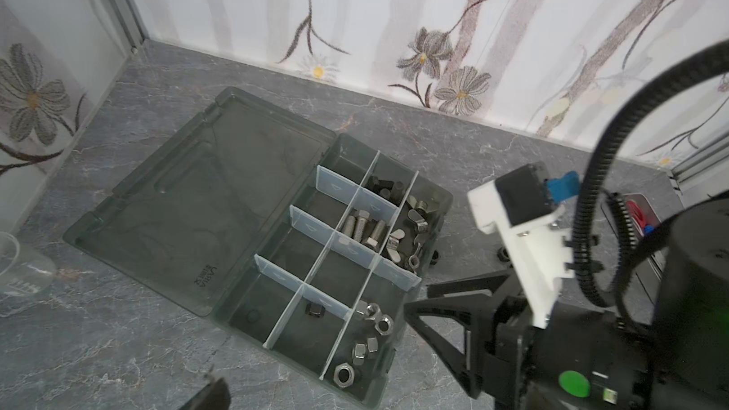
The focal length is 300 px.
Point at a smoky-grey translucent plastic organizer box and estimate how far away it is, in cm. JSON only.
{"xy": [221, 223], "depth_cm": 40.2}
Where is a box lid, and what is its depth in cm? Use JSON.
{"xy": [185, 219], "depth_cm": 39.5}
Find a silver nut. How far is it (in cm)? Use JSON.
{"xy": [344, 372], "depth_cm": 36.0}
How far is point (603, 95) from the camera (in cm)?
60.0
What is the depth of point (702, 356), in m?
0.124
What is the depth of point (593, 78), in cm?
57.4
